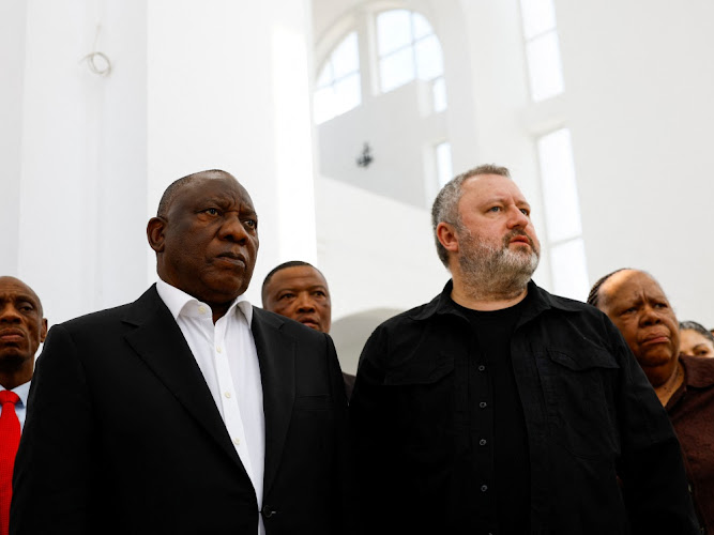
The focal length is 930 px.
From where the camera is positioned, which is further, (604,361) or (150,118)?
(150,118)

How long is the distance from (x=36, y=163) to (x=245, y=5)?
1.76 meters

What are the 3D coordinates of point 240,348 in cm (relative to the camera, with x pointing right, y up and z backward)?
(-32, -22, -256)

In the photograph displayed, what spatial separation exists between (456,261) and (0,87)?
3.94 meters

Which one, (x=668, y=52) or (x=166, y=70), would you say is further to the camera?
(x=668, y=52)

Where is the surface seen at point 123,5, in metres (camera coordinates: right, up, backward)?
(-1.48, 1.66, -5.88)

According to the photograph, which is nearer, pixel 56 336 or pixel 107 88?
pixel 56 336

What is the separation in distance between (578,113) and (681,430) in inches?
345

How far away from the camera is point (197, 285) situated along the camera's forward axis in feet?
8.31

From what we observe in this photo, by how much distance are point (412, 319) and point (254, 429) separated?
72 centimetres

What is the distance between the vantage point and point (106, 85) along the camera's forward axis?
592cm

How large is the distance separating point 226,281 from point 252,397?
0.32 metres

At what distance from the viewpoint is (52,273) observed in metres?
5.46

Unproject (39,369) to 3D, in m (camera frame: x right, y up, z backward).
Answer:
(-0.80, -0.26, -2.31)

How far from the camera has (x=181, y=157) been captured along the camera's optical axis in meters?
5.63

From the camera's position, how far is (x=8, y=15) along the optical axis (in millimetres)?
5808

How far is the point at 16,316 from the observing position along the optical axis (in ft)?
12.2

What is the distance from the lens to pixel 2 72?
5788mm

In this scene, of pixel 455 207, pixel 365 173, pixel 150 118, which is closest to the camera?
pixel 455 207

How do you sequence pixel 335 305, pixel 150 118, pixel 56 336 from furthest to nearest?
pixel 335 305 → pixel 150 118 → pixel 56 336

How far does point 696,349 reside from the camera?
4916 mm

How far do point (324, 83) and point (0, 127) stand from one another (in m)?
10.1

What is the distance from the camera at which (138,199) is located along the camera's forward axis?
17.9 ft
